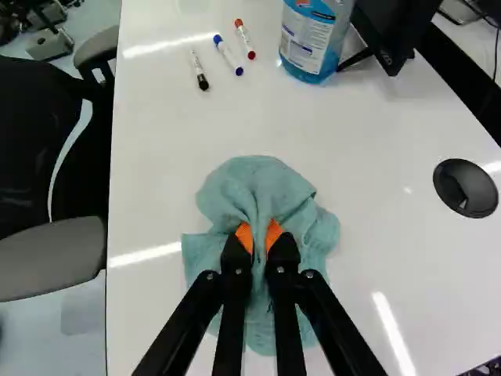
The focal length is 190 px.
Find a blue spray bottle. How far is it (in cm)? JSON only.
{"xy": [311, 39], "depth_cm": 27.6}
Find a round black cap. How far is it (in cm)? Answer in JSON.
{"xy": [465, 188], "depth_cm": 25.2}
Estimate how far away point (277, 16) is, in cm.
42.0
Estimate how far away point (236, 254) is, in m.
0.128
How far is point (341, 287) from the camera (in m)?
0.220
